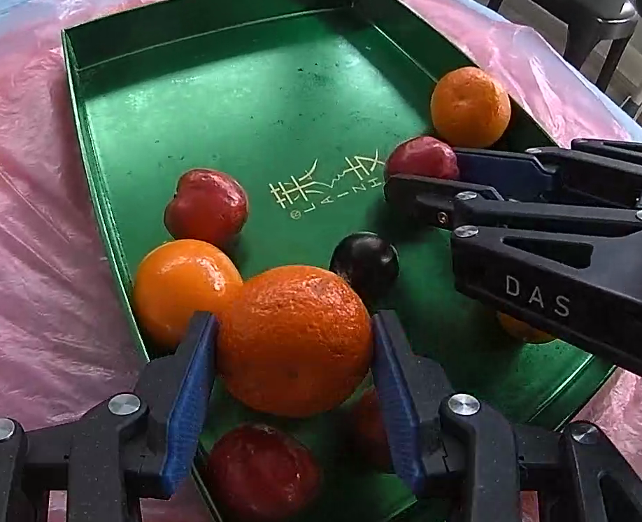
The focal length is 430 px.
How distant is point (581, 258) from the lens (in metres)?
0.09

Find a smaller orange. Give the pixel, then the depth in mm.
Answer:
(184, 282), 133 mm

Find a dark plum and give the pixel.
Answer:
[364, 261]

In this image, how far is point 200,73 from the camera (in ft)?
0.76

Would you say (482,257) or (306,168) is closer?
(482,257)

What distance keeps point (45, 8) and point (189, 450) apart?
0.983 ft

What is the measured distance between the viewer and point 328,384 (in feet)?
0.35

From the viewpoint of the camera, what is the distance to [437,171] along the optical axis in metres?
0.18

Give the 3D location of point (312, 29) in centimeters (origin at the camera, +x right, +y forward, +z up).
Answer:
(-0.4, 26.8, 16.0)

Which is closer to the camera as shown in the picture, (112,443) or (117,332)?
(112,443)

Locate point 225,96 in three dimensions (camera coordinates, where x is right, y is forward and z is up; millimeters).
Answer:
(-53, 223, 91)

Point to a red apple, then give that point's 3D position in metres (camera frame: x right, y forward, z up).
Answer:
(207, 208), at (-0.043, 0.156, 0.019)

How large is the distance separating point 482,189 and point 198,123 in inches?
5.83

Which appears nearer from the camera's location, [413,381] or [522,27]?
[413,381]

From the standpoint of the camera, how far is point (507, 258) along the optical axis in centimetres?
9.7

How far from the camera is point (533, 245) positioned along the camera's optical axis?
102 millimetres

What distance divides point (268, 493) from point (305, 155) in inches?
6.11

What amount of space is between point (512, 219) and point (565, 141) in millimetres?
167

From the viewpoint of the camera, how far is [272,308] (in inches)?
4.19

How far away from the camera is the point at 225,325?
0.11 meters
